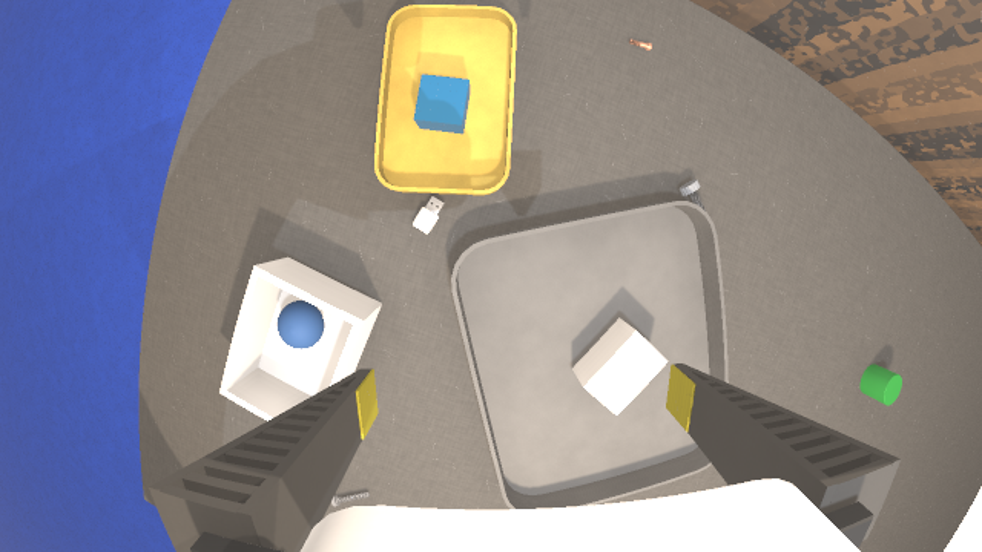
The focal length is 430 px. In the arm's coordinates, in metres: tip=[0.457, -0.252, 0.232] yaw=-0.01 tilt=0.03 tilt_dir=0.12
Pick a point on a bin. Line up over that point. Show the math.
Bin: at (280, 367)
Spot straight below the gripper: (495, 278)
Offset right in the picture ≈ -0.209 m
Offset up in the picture ≈ -0.084 m
Picture right, in the arm's axes = (cos(yaw), sin(yaw)) = (cos(-0.01), sin(-0.01)) = (1.000, -0.010)
Picture up, in the arm's axes = (-sin(yaw), cos(yaw)) = (0.010, 1.000)
Move = offset right × picture right + offset up × picture up = -0.209 × (1.000, -0.010) + (-0.084) × (0.010, 1.000) = (-0.210, -0.082) m
Target = tip + move = (0.457, -0.252) + (-0.210, -0.082) = (0.247, -0.334) m
Distance to move = √((-0.210)² + (-0.082)²) = 0.225 m
Already lined up (within 0.02 m)? 0.225 ≥ 0.02, so no
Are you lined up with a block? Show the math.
Block: at (619, 367)
Spot straight below the gripper: (495, 278)
Offset right in the picture ≈ 0.100 m
Offset up in the picture ≈ -0.068 m
Picture right, in the arm's axes = (cos(yaw), sin(yaw)) = (cos(-0.01), sin(-0.01)) = (1.000, -0.010)
Picture up, in the arm's axes = (-sin(yaw), cos(yaw)) = (0.010, 1.000)
Move = offset right × picture right + offset up × picture up = 0.100 × (1.000, -0.010) + (-0.068) × (0.010, 1.000) = (0.099, -0.069) m
Target = tip + move = (0.457, -0.252) + (0.099, -0.069) = (0.556, -0.321) m
Distance to move = √(0.099² + (-0.069)²) = 0.121 m
Lined up (within 0.02 m)? 0.121 ≥ 0.02, so no
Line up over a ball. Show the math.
Ball: at (299, 324)
Spot straight below the gripper: (495, 278)
Offset right in the picture ≈ -0.164 m
Offset up in the picture ≈ -0.030 m
Picture right, in the arm's axes = (cos(yaw), sin(yaw)) = (cos(-0.01), sin(-0.01)) = (1.000, -0.010)
Picture up, in the arm's axes = (-sin(yaw), cos(yaw)) = (0.010, 1.000)
Move = offset right × picture right + offset up × picture up = -0.164 × (1.000, -0.010) + (-0.030) × (0.010, 1.000) = (-0.164, -0.028) m
Target = tip + move = (0.457, -0.252) + (-0.164, -0.028) = (0.293, -0.280) m
Distance to move = √((-0.164)² + (-0.028)²) = 0.166 m
Already lined up (within 0.02 m)? 0.166 ≥ 0.02, so no
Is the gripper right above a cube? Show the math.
Cube: at (442, 103)
Spot straight below the gripper: (495, 278)
Offset right in the picture ≈ -0.040 m
Offset up in the picture ≈ 0.143 m
Picture right, in the arm's axes = (cos(yaw), sin(yaw)) = (cos(-0.01), sin(-0.01)) = (1.000, -0.010)
Picture up, in the arm's axes = (-sin(yaw), cos(yaw)) = (0.010, 1.000)
Move = offset right × picture right + offset up × picture up = -0.040 × (1.000, -0.010) + 0.143 × (0.010, 1.000) = (-0.039, 0.143) m
Target = tip + move = (0.457, -0.252) + (-0.039, 0.143) = (0.418, -0.109) m
Distance to move = √((-0.039)² + 0.143²) = 0.148 m
Lined up (within 0.02 m)? 0.148 ≥ 0.02, so no
